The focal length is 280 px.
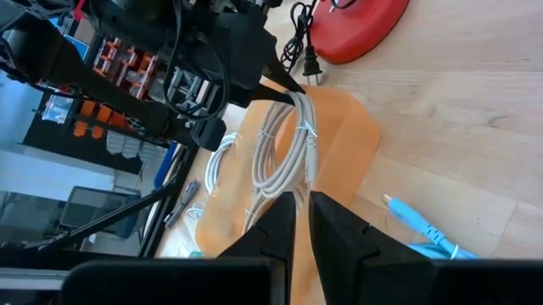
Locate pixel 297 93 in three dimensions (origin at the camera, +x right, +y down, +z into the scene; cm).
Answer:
(2.7, -6.9, 31.0)

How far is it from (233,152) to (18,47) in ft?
1.009

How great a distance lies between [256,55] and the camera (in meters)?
0.225

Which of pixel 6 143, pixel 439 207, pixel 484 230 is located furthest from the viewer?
pixel 6 143

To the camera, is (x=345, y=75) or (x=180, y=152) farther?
(x=180, y=152)

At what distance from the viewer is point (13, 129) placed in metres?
3.537

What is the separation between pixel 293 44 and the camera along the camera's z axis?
444 mm

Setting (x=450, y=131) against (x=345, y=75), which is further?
(x=345, y=75)

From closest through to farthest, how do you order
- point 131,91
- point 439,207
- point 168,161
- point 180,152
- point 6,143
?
point 439,207 → point 180,152 → point 131,91 → point 168,161 → point 6,143

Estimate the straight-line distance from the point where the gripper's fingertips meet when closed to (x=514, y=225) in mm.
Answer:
173

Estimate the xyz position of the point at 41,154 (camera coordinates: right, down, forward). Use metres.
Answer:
(-3.109, -0.001, 3.657)

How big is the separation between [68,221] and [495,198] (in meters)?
3.876

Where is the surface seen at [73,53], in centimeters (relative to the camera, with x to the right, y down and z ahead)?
(-31.0, -15.7, 42.3)

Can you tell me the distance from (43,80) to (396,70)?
0.471 metres

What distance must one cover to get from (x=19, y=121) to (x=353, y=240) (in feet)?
15.844

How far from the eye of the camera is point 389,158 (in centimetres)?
27.3

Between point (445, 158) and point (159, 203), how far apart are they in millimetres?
677

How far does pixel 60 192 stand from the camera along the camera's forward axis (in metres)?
3.786

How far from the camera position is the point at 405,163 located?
25.8cm

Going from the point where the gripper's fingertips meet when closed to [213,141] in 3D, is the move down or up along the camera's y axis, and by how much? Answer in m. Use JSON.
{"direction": "up", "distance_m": 0.032}

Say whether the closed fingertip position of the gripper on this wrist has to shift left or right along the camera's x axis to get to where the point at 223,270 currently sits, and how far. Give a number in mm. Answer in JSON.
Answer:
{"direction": "left", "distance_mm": 17}

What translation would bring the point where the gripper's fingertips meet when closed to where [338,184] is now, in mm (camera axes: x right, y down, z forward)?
(55, 12, 170)

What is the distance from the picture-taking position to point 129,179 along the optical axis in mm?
3940

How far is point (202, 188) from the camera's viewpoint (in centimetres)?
61.0

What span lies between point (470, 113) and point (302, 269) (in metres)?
0.210

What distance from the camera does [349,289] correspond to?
64mm

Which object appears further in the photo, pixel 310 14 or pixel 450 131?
pixel 310 14
